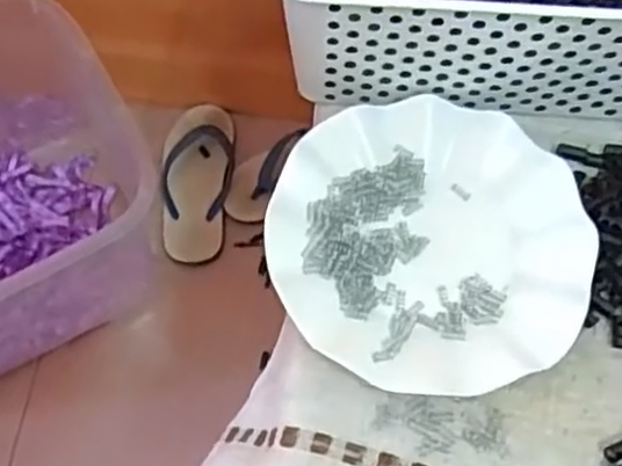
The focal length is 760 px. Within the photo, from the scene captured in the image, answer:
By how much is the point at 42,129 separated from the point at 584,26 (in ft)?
2.837

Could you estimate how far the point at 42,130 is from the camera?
109.0 cm

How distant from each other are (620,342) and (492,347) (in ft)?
0.249

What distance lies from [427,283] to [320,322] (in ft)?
0.233

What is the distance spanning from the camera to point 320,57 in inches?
17.74

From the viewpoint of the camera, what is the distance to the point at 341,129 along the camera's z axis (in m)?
0.471

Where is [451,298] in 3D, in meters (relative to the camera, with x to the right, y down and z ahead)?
(0.081, 0.038, 0.438)

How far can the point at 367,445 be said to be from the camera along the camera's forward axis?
407 mm

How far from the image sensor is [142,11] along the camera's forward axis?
910mm

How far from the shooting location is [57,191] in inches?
39.28

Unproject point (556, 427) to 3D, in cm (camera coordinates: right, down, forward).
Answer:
(13.3, 10.5, 41.1)

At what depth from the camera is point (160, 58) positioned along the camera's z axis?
0.973 meters

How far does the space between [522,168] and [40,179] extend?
727mm

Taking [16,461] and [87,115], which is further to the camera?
[87,115]

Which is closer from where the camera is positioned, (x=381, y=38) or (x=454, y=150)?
(x=381, y=38)

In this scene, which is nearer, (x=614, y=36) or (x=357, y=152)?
(x=614, y=36)

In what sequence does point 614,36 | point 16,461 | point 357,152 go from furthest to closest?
point 16,461
point 357,152
point 614,36

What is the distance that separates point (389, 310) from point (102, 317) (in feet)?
1.957

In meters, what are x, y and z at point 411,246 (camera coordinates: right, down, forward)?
(0.060, 0.008, 0.451)

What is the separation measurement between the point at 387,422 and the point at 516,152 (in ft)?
0.603

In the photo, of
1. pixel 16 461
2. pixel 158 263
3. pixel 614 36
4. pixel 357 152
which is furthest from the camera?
pixel 158 263

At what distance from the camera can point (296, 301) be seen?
41.7cm

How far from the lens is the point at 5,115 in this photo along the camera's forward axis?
1.053m
